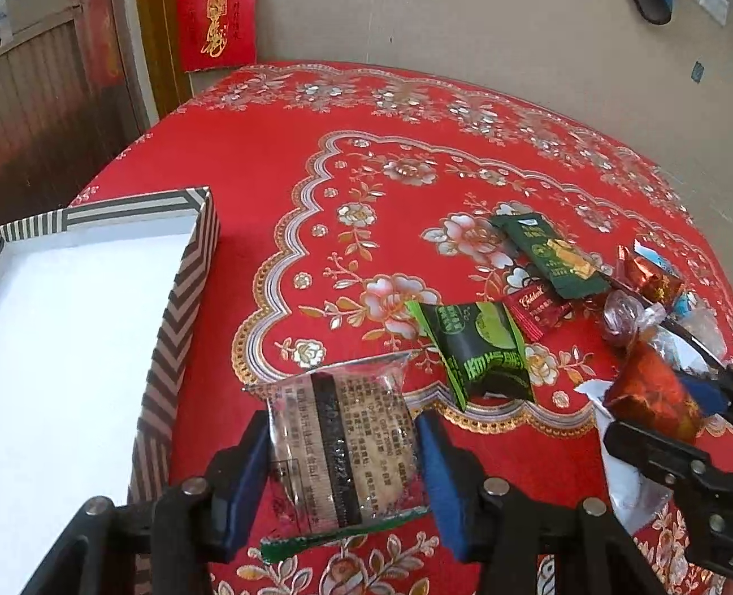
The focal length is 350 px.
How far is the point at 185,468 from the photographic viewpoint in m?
0.127

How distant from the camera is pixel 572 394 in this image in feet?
0.573

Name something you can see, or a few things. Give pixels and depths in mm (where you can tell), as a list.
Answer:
- clear-wrapped biscuit packet [343,449]
- striped tray [185,302]: 154 mm

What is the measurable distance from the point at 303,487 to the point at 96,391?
135 millimetres

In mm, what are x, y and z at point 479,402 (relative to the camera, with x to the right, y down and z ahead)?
(59, 53, 166)

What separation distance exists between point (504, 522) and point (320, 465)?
0.182ft

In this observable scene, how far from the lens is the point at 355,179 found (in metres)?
0.270

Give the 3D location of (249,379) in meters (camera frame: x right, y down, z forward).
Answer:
(-0.057, 0.040, 0.159)

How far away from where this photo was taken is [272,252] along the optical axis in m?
0.212

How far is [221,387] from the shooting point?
0.507 feet

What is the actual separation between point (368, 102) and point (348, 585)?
18.12 inches

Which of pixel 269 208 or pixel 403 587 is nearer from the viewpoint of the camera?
pixel 403 587

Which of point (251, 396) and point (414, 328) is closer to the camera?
point (251, 396)

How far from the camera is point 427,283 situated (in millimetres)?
210

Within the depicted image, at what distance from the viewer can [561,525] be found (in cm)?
6.0

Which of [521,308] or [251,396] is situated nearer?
[251,396]

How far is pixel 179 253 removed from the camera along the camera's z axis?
0.655 ft

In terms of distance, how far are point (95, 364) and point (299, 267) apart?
0.135 metres
